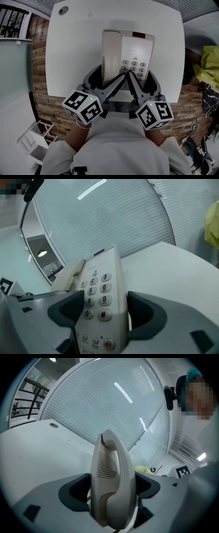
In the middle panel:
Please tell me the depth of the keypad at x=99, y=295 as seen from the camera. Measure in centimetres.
Depth: 9.0 cm.
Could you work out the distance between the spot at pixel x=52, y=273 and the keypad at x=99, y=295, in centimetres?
Somewhere around 191.0 cm.
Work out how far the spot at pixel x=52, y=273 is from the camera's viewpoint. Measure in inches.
About 52.4 in from the camera.
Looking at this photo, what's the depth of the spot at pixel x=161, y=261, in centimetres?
Approximately 26.0 cm.
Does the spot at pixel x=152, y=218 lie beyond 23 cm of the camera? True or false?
true
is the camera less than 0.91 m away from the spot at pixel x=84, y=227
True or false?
true
